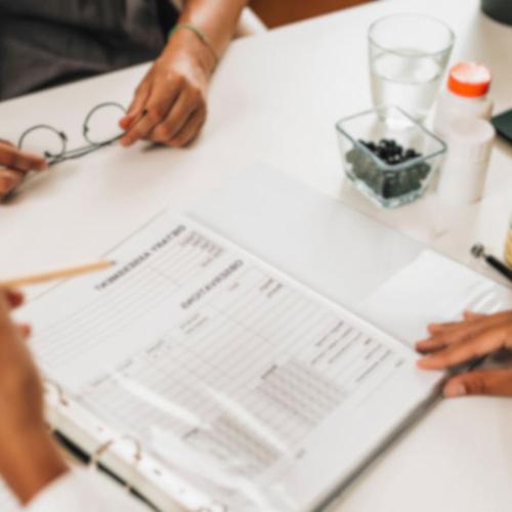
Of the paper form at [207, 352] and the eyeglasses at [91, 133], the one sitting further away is the eyeglasses.
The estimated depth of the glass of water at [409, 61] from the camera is one hundred five centimetres.
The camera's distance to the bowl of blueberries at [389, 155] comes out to ninety-six centimetres.
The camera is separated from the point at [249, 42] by one hundred nineteen centimetres.
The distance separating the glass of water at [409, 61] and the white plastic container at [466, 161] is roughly fourteen centimetres.
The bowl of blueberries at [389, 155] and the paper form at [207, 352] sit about twenty-four centimetres from each other.
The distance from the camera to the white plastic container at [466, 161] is ninety-six centimetres.
